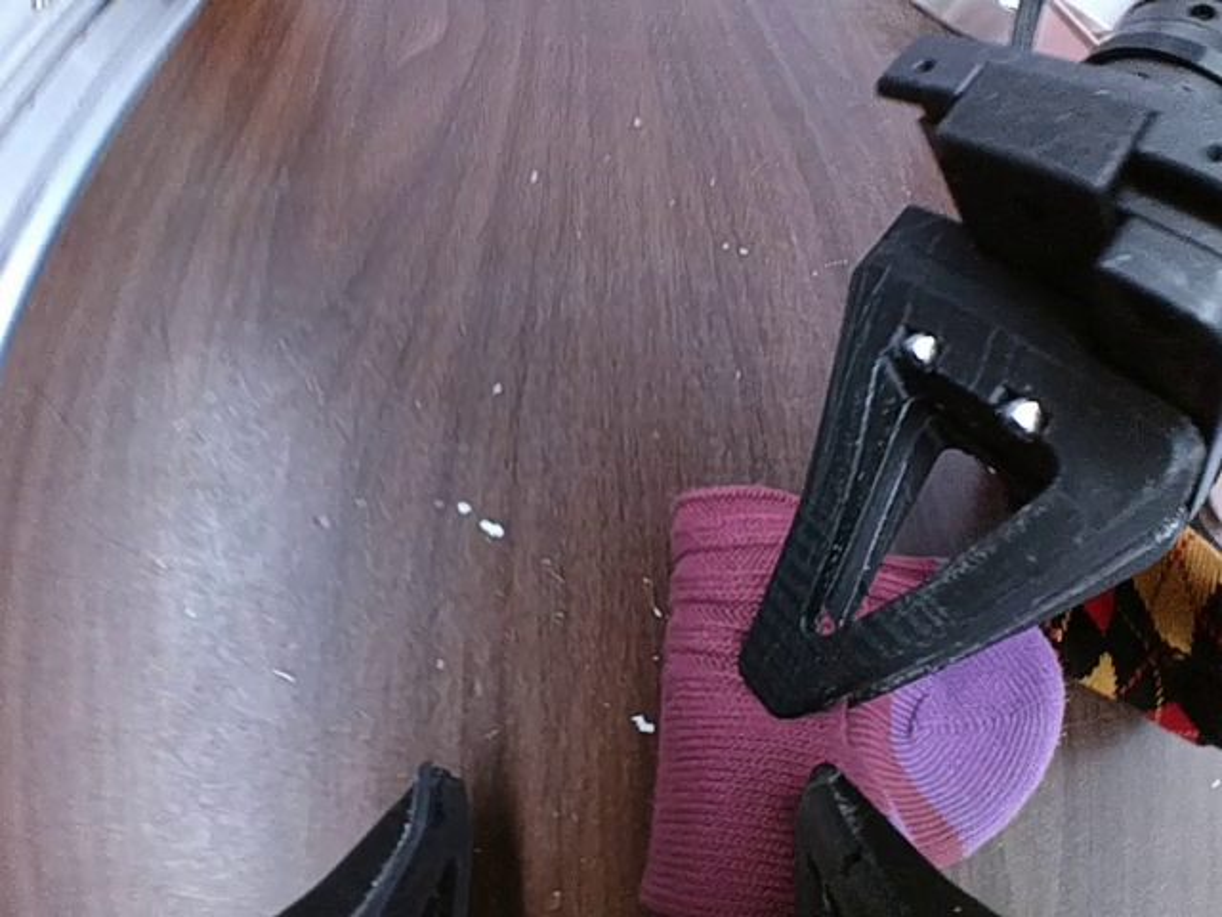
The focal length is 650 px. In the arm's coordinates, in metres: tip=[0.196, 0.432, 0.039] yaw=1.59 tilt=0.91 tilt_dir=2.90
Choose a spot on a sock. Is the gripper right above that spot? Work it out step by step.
Sock: at (948, 753)
Where the gripper would land: (590, 791)
Offset right in the picture ~ 0.080 m
Offset up in the picture ~ 0.000 m
Picture right, in the arm's axes = (cos(yaw), sin(yaw)) = (cos(1.59), sin(1.59)) = (-0.019, 1.000)
Picture up, in the arm's axes = (-sin(yaw), cos(yaw)) = (-1.000, -0.019)
Move = offset right * picture right + offset up * picture up = 0.080 * (-0.019, 1.000) + 0.000 * (-1.000, -0.019) = (-0.002, 0.080) m
Target = tip + move = (0.196, 0.432) + (-0.002, 0.080) = (0.194, 0.512) m
Length of the move = sqrt((-0.002)**2 + 0.080**2) = 0.080 m
Lined up (within 0.02 m)? 0.080 >= 0.02, so no
